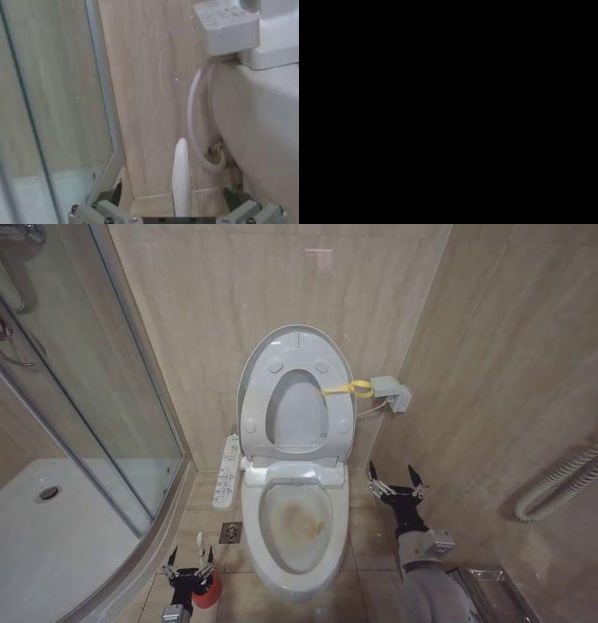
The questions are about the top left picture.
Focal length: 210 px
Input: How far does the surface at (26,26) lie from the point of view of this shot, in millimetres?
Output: The distance between the lens and the surface at (26,26) is 447mm.
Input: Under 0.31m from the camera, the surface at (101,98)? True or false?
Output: false
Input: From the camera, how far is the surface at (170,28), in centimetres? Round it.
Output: The z-distance from the camera to the surface at (170,28) is 68cm.
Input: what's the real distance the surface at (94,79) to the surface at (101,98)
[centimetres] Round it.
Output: In the real scene, the surface at (94,79) and the surface at (101,98) are separated by 5cm, point to point.
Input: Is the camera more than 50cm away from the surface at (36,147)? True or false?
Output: false
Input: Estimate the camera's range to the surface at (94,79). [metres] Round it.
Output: The distance from the camera to the surface at (94,79) is 0.70m.
